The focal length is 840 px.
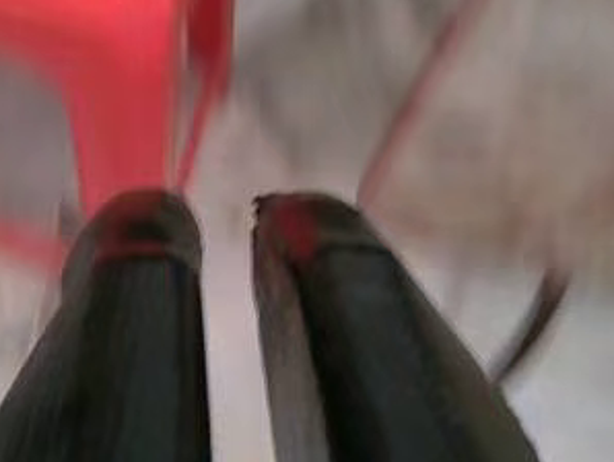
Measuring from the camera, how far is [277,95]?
38.69 inches

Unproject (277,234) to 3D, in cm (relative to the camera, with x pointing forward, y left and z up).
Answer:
(8.6, 0.3, 0.0)

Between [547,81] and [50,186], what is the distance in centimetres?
56.8

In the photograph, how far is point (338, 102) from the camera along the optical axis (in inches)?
39.25

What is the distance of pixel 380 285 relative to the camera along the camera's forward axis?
7.3 centimetres

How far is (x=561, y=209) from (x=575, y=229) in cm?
3.0

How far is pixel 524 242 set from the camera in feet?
2.075

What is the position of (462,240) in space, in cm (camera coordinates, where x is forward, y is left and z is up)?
(64.0, -11.2, -0.6)

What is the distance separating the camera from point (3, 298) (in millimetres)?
810

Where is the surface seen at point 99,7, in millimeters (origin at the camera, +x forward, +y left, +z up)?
(440, 114, 123)

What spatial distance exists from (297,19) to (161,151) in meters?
0.535

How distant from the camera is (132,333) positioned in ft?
0.215

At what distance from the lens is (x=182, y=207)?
0.281 feet

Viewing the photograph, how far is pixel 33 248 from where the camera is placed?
2.353ft

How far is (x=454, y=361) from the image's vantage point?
0.069 metres
